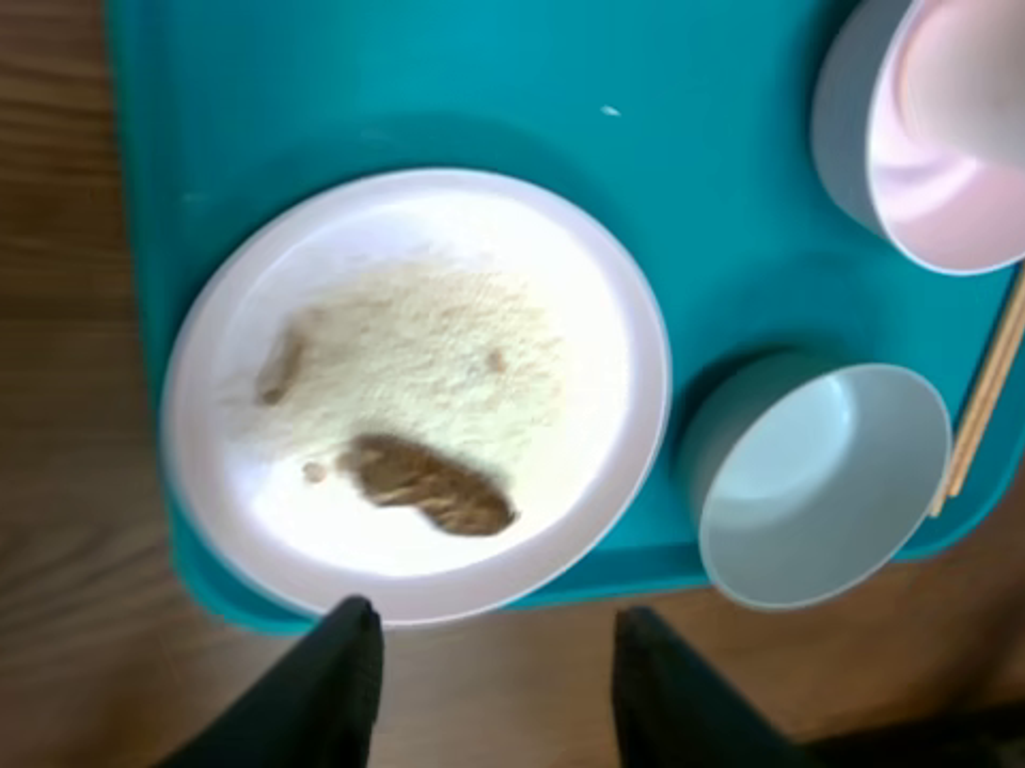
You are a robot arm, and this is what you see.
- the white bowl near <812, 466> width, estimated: 11.9 centimetres
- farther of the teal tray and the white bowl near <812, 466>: the white bowl
